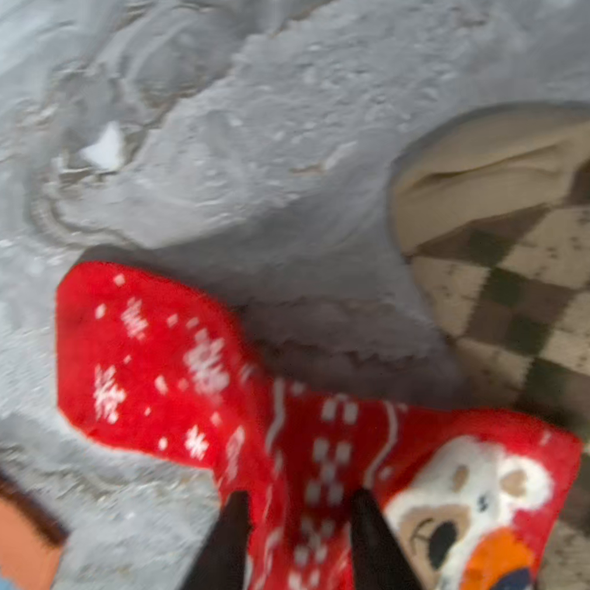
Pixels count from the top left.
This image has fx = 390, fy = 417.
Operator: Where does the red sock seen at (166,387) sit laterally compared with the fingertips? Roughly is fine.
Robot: About 2 in to the left.
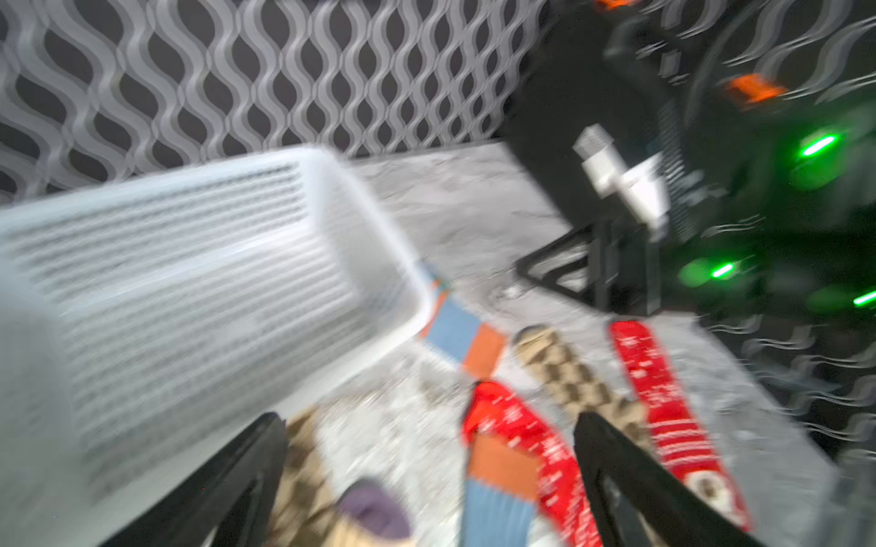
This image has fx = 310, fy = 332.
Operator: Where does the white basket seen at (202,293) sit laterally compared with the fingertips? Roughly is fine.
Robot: About 10 in to the left.
